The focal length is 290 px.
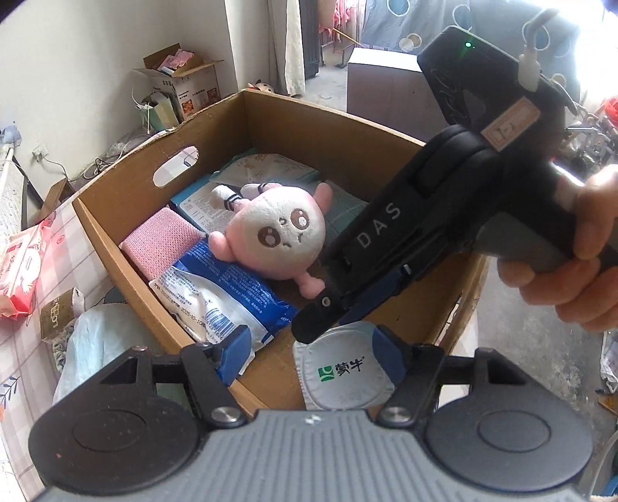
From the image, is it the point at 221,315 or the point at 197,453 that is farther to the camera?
the point at 221,315

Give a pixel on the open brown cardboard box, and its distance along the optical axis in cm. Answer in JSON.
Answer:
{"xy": [332, 127], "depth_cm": 32.4}

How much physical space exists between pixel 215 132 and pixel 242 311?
0.888ft

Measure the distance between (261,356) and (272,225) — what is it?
0.383 ft

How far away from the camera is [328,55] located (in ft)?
6.493

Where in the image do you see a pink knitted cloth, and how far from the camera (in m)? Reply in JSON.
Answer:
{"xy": [160, 241], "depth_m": 0.295}

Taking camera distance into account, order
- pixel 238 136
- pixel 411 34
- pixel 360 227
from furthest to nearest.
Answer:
pixel 411 34, pixel 238 136, pixel 360 227

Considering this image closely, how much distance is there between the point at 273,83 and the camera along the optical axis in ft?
4.913

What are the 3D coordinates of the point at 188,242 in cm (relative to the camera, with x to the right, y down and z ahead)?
(-13.6, -2.3, 29.4)

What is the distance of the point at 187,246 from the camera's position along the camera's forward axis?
0.961ft

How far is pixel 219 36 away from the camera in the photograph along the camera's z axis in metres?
1.150

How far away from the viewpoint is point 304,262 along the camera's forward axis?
258mm

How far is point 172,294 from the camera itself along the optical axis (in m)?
0.242

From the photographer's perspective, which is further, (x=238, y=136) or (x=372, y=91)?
(x=372, y=91)

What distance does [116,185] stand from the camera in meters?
0.277

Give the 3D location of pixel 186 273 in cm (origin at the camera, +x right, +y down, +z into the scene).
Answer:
(-11.7, 1.0, 25.0)

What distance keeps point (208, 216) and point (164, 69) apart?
155.4 cm

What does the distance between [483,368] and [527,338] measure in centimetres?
95.5

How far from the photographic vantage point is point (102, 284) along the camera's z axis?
0.301m
